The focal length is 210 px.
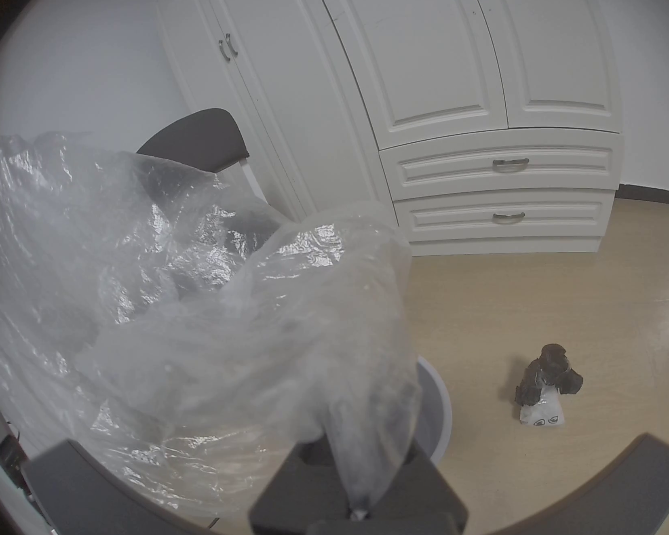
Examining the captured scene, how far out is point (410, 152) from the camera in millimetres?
578

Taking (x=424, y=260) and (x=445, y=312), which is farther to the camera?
(x=424, y=260)

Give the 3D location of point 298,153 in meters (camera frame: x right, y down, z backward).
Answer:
(-0.141, -0.433, -0.748)

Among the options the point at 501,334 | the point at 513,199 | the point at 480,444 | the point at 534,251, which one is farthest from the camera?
the point at 534,251

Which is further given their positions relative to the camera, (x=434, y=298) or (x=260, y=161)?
(x=260, y=161)

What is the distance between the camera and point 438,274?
28.00 inches

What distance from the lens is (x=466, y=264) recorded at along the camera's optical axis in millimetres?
692

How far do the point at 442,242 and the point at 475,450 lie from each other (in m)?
0.683

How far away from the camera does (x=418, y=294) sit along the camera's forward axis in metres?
0.680

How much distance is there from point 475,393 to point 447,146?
0.663 m

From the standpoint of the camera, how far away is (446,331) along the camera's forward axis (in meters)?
0.526

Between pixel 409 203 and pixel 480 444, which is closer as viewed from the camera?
pixel 480 444

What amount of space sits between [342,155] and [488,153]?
467mm

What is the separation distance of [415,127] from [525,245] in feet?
1.859

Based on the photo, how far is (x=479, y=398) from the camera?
354mm

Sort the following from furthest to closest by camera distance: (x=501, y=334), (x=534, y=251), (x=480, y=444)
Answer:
(x=534, y=251), (x=501, y=334), (x=480, y=444)

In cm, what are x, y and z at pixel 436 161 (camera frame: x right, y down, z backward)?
(30.5, -32.8, -55.8)

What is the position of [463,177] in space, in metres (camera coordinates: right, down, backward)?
(0.391, -0.281, -0.548)

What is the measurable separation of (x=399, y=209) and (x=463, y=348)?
51.2cm

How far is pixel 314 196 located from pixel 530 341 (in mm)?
891

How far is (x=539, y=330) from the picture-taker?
38.7cm

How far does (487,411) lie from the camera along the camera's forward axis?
32.4 cm

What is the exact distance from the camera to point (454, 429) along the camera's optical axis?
328 millimetres
